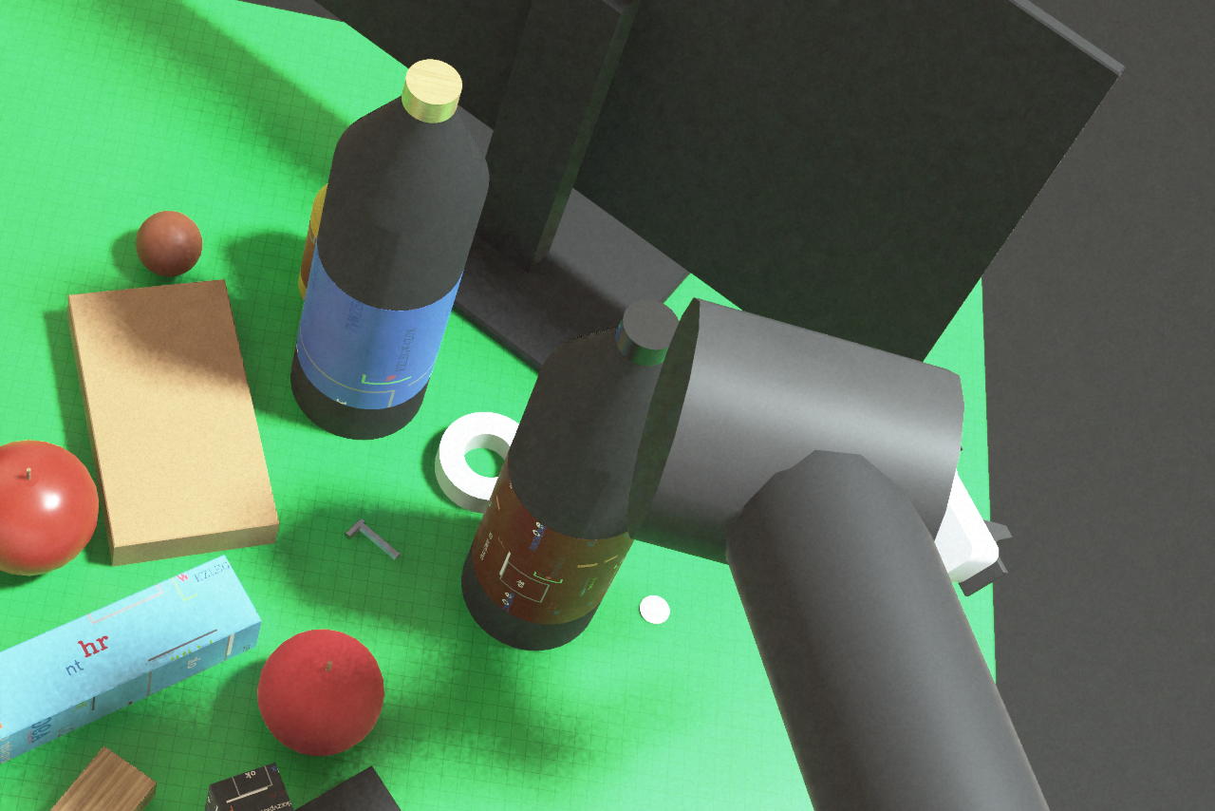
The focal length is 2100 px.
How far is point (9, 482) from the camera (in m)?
1.195
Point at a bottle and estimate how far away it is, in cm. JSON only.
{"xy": [568, 486], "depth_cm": 112.5}
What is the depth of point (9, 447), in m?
1.213
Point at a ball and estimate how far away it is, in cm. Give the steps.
Pixel: (169, 243)
Opposite edges: (145, 220), (192, 267)
Size in the image = √((192 − 145)² + (267 − 220)²) = 66 px
Physical size ≈ 4.2 cm
Distance = focal length × physical size / size in the image = 2100 × 4.2 / 66 = 133.6 cm
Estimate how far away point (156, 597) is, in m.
1.216
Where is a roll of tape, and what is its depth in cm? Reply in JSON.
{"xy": [466, 440], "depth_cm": 134.0}
